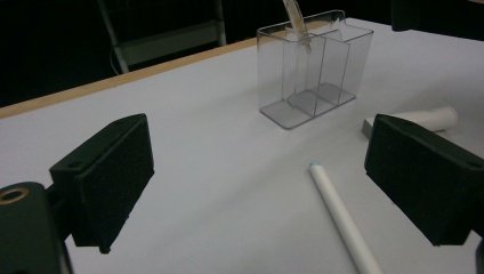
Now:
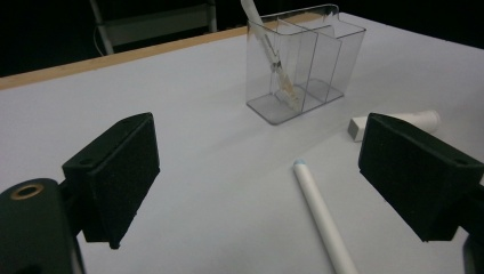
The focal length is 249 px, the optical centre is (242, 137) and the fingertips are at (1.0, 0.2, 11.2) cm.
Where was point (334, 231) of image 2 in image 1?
[355, 232]
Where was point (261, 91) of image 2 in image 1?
[274, 98]
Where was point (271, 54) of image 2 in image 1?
[281, 61]
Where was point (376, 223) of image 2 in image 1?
[396, 225]
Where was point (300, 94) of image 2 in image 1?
[312, 98]
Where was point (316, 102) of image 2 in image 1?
[329, 105]
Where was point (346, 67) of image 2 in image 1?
[356, 70]
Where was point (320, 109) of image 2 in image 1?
[332, 112]
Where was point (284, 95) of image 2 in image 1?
[296, 100]
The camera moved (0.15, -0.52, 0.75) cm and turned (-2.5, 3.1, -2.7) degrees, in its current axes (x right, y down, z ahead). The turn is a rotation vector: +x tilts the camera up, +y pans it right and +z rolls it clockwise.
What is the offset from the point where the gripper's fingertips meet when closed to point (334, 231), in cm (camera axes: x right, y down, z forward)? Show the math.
In image 1: (355, 232)
Lens distortion: small, but the shift is too small to rely on once the turn is undone
Depth by eye ~ 17.5 cm
Right of the camera ~ 6.6 cm
Down from the camera ~ 6.7 cm
From the fingertips = (right, down, depth) - fingertips = (6.6, 6.7, 17.5) - (1.0, 0.2, 11.2) = (5.6, 6.5, 6.3) cm
Would closing now pinch that exact spot? no
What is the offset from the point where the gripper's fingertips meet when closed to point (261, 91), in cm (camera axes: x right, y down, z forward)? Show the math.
In image 1: (274, 98)
Lens distortion: small
With the camera's turn undone = (274, 98) rotated by (2.5, -3.1, 2.7) degrees = (263, 88)
Parallax in y = 88 - 91 = -3 px, too small to triangulate
Depth by eye ~ 28.1 cm
Right of the camera = (x - centre x) * depth / focal length = (261 - 242) * 28.1 / 249 = 2.1 cm
Down from the camera = (y - centre y) * depth / focal length = (91 - 137) * 28.1 / 249 = -5.2 cm
From the fingertips = (right, down, depth) - fingertips = (2.1, -5.2, 28.1) - (1.0, 0.2, 11.2) = (1.1, -5.4, 16.9) cm
Would closing now pinch that exact spot? no
